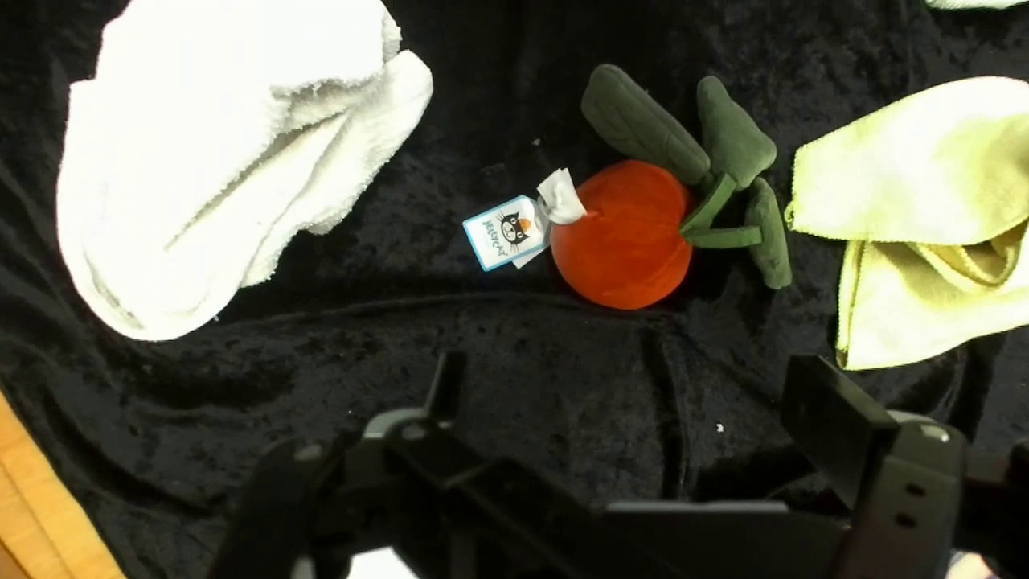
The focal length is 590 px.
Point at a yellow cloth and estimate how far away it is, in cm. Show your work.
Pixel: (912, 179)
Endpoints: (891, 104), (971, 338)
Span in pixels = √((971 - 891)² + (338 - 104)²) = 247 px
Actual span ≈ 14.6 cm
Distance from the camera = focal length · actual span / span in pixels = 590 · 14.6 / 247 = 34.9 cm
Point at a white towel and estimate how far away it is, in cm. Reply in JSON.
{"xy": [248, 109], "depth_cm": 27.0}
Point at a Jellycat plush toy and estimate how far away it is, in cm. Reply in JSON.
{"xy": [655, 198], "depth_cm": 29.0}
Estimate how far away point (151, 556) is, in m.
0.34
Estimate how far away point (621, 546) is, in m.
0.08
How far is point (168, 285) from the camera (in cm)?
30.4
